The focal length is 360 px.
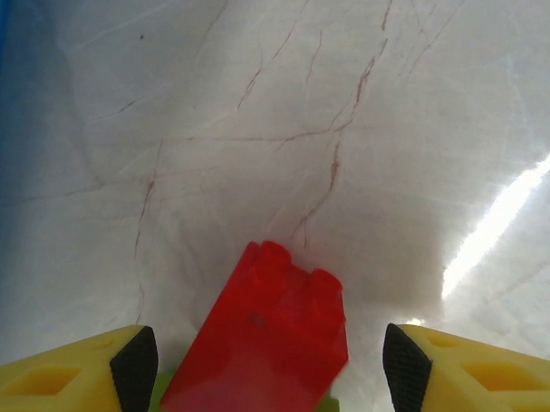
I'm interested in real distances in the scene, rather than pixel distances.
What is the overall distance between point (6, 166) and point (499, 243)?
0.487ft

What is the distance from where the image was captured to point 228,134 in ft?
0.324

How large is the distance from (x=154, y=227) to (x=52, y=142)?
0.040 metres

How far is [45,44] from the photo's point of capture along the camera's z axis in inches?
3.88

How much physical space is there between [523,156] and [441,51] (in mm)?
34

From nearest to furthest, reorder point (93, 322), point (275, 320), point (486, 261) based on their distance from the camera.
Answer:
point (275, 320)
point (486, 261)
point (93, 322)

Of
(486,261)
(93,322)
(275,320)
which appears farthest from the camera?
(93,322)

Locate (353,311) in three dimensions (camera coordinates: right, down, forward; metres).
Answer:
(0.024, 0.032, 0.108)

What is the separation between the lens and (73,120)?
0.339ft

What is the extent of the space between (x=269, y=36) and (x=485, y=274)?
0.286 feet

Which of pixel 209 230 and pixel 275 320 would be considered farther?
pixel 209 230

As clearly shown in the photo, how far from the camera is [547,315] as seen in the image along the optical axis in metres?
0.100

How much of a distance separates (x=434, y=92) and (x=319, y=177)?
3.6 centimetres

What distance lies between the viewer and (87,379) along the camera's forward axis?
0.062 metres

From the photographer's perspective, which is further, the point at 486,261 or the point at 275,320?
the point at 486,261

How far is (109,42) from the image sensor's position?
96 mm

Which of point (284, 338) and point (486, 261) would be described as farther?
point (486, 261)

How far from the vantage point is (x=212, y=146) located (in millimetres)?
100

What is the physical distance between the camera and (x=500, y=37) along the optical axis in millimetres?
85

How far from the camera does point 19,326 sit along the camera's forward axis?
0.126m

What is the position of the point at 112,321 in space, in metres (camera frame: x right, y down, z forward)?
(-0.056, 0.040, 0.120)

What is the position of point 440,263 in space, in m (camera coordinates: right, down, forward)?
(0.047, 0.016, 0.100)

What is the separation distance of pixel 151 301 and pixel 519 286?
0.110 m
